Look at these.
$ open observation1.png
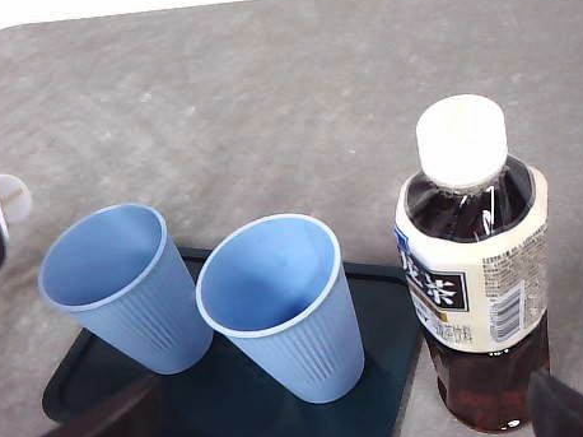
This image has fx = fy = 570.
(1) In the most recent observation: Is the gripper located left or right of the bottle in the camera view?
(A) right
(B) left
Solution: B
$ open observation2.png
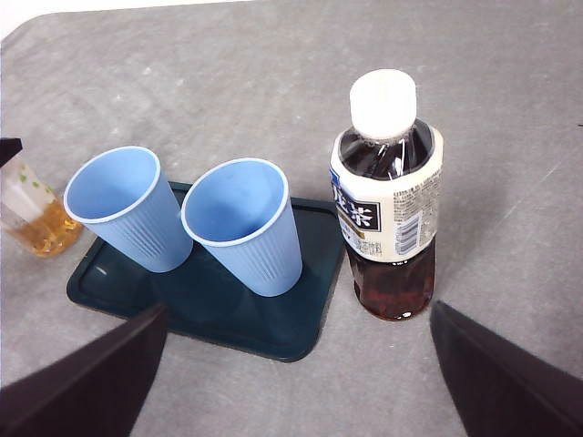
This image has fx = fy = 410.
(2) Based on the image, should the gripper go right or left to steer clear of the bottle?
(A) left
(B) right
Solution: A
